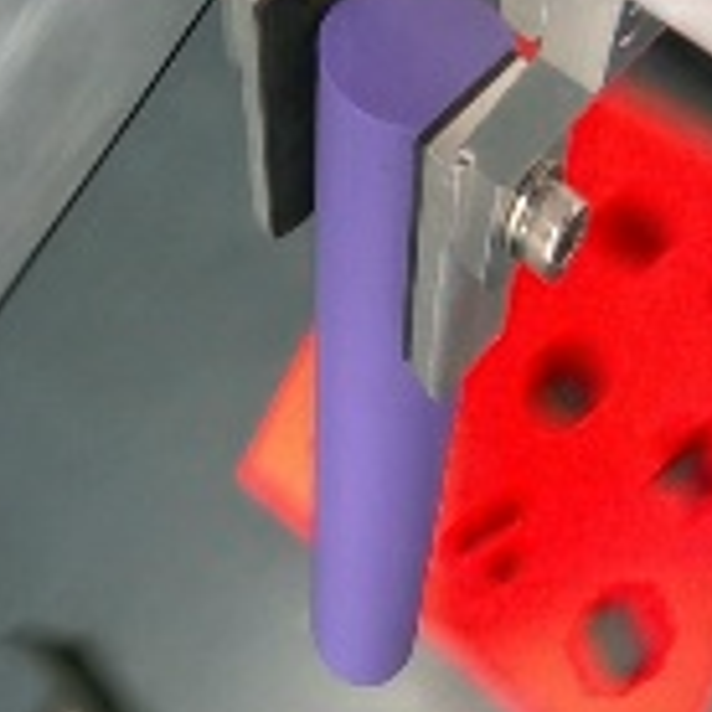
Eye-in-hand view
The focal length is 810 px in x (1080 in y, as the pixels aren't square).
**Question:** what is distance of the surface at column 250, row 54 to the camera
Reply in plain English.
**Answer:** That's 139 mm.

**Question:** closest to cam between the surface at column 611, row 203 and the surface at column 131, row 157? Reply in plain English.
**Answer:** It looks like the surface at column 611, row 203 is nearer.

**Question:** Please identify which of the surface at column 673, row 79 and the surface at column 487, row 90 is nearest the camera. Reply in plain English.
**Answer:** The surface at column 487, row 90 is closer.

**Question:** How far back from the lens is the surface at column 683, row 466? Reply in plain English.
**Answer:** It's 421 mm away.

**Question:** Find the distance between the surface at column 441, row 353 and the camera. Reply in plain English.
**Answer:** 133 mm.

**Question:** How far apart, point to point, are the surface at column 487, row 90 and the surface at column 250, row 54? Reply in plain English.
**Answer:** It's about 41 mm.

